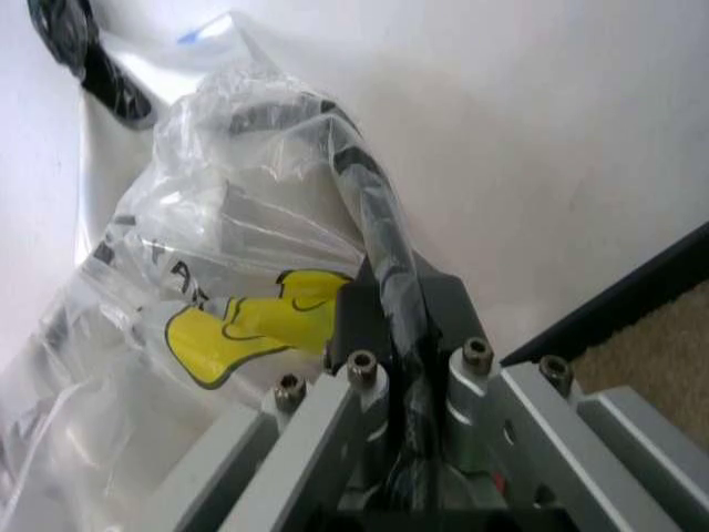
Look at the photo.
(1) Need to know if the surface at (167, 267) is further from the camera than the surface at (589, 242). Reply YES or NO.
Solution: NO.
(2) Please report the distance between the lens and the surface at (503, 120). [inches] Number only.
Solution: 14.3
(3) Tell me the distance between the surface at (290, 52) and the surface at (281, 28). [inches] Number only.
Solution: 0.7
